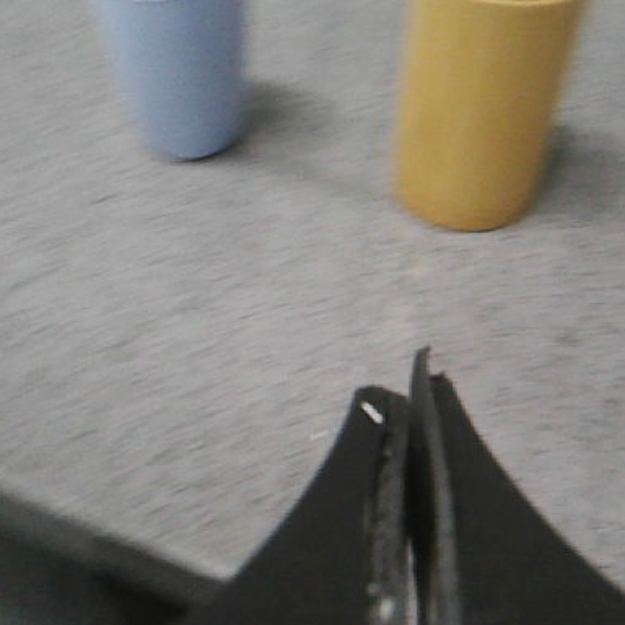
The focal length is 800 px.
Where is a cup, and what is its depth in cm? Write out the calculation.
Location: (463, 134)
Endpoints: (404, 69), (561, 82)
Size in the image = sqrt((561 - 404)**2 + (82 - 69)**2) = 158 px
True size ~ 7.4 cm
Distance = focal length * true size / size in the image = 800 * 7.4 / 158 = 37.5 cm
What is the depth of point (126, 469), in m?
0.313
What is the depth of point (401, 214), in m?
0.428
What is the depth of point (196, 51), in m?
0.395
